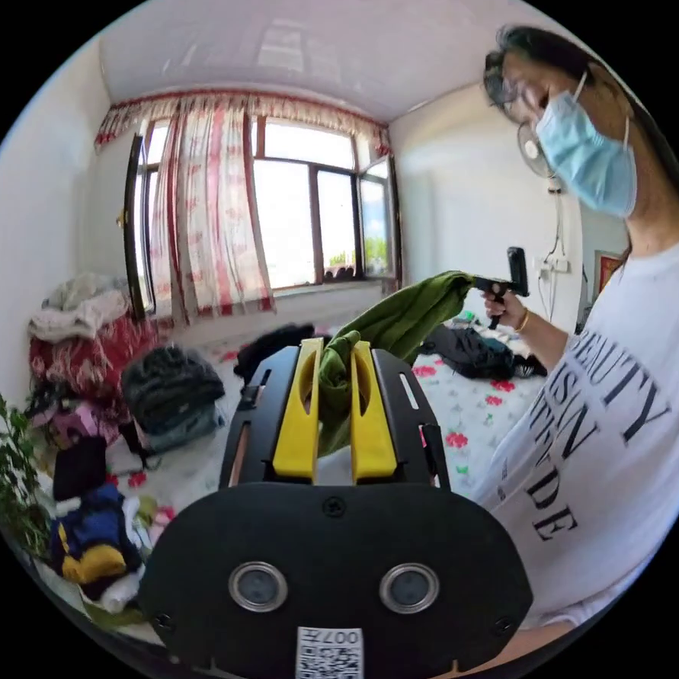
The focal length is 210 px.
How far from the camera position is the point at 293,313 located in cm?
231.6

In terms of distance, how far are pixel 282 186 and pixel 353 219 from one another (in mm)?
1044

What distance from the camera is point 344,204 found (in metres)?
2.540

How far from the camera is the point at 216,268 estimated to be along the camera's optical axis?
1.799m

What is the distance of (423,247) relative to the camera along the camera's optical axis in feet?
7.768

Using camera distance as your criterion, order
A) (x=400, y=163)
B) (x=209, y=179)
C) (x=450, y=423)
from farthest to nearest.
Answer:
(x=400, y=163) → (x=209, y=179) → (x=450, y=423)

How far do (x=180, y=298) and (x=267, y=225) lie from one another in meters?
1.203

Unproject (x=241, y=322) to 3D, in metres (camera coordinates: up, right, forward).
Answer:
(0.173, -1.006, 2.062)

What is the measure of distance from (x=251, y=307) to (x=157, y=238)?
1.185m

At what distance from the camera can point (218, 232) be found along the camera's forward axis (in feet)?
5.654

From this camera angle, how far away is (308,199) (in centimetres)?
227.0

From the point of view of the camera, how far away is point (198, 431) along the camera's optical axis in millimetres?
744

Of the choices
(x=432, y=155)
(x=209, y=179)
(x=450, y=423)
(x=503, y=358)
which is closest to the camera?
(x=450, y=423)

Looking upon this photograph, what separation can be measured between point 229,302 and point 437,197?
99.81 inches

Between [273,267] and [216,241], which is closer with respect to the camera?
[216,241]

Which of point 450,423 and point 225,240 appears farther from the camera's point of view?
point 225,240

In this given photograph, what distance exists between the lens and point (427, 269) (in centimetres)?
241.6

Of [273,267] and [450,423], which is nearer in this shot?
[450,423]

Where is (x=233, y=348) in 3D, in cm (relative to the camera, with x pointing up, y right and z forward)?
(-8.2, -96.9, 182.5)

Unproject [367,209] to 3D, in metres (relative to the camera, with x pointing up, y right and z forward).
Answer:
(1.746, 0.382, 2.584)

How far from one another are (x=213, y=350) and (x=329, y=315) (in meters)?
1.342

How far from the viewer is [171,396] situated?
614 millimetres

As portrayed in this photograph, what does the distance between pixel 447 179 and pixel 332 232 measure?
1.553 meters
